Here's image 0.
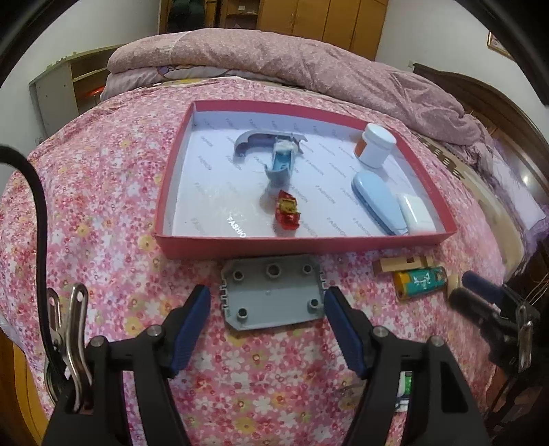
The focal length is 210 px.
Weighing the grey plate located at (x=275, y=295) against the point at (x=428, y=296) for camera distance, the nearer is the grey plate located at (x=275, y=295).
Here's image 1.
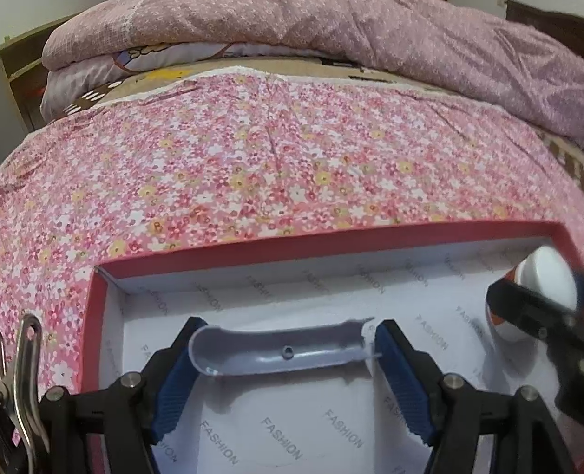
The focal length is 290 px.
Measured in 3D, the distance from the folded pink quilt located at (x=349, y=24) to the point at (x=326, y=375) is 56.2 centimeters.
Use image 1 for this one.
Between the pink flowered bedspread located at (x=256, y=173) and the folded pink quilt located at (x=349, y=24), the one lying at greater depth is the folded pink quilt.
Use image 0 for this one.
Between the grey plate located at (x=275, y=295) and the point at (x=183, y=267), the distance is 6.3 centimeters.
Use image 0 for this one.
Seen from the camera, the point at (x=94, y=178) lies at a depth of 15.5 centimeters.
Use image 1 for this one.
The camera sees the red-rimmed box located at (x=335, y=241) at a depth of 11.9 centimeters.
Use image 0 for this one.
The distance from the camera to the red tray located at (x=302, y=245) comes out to 12.7 centimeters.
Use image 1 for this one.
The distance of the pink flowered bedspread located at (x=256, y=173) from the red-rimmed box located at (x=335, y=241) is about 10.1 centimeters.
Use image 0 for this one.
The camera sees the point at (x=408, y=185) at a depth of 22.7 centimeters.
